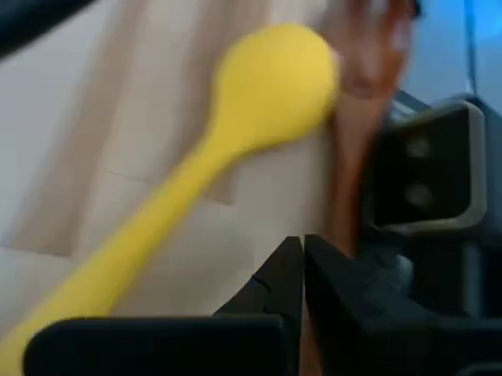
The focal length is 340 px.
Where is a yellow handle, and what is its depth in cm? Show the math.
Location: (86, 296)
Opposite edges: (90, 257), (124, 291)
Apparent size = √((124 − 90)² + (291 − 257)²) = 48 px
True size ≈ 1.3 cm
Distance from the camera = focal length × true size ÷ apparent size = 340 × 1.3 ÷ 48 = 9.2 cm
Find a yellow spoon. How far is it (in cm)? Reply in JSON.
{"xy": [274, 89], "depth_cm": 11.9}
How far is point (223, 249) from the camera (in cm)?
11.4
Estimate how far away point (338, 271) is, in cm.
7.8
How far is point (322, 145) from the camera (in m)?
0.144
